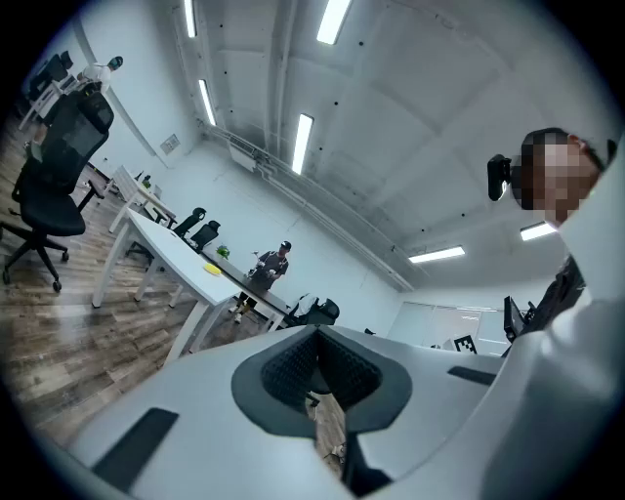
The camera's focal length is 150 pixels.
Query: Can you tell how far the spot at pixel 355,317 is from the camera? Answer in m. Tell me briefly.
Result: From where the picture was taken, the spot at pixel 355,317 is about 3.683 meters away.
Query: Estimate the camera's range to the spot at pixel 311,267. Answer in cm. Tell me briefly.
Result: Seen from the camera, the spot at pixel 311,267 lies at a depth of 371.1 centimeters.
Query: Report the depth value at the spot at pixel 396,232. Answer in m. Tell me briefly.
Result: Relative to the camera, the spot at pixel 396,232 sits at a depth of 3.854 meters.
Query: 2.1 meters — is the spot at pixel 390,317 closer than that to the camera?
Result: no
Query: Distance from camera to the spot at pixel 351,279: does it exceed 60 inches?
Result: yes
